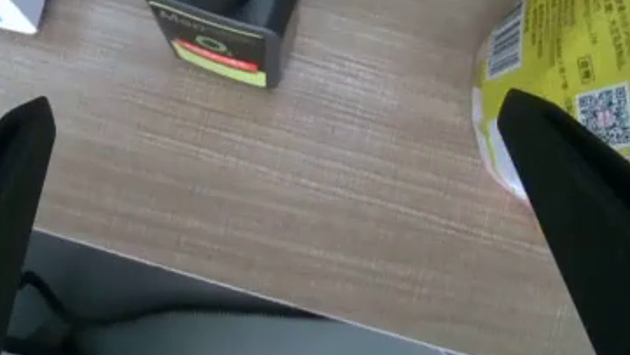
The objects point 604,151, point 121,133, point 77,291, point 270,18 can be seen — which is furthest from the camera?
point 77,291

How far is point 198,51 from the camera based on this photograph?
28.5 centimetres

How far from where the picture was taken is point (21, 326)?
91.0 centimetres

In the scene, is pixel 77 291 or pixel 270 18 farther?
pixel 77 291

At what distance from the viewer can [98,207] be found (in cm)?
31.2

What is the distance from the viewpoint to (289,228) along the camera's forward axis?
323 mm

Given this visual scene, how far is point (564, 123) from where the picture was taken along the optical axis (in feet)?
0.369

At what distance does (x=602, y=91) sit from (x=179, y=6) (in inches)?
6.80

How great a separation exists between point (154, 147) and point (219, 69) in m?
0.060

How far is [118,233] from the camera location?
1.022 ft

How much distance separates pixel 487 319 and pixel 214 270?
5.90 inches

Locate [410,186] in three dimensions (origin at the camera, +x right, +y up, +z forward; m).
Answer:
(0.052, -0.004, 0.333)

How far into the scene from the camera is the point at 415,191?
0.333 meters

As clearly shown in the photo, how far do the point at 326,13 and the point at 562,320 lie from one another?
0.213m

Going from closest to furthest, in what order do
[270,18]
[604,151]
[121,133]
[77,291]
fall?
[604,151] < [270,18] < [121,133] < [77,291]

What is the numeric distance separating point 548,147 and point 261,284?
23.0cm

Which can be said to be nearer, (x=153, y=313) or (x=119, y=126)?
(x=119, y=126)

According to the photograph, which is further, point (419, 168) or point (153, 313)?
point (153, 313)

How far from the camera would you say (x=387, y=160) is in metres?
0.333

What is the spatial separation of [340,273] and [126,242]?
0.392 feet

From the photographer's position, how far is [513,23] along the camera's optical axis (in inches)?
12.20

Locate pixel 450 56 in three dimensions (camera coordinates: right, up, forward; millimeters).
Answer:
(77, 70, 343)

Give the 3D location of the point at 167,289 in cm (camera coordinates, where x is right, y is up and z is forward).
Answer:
(-24.8, -18.8, 94.8)
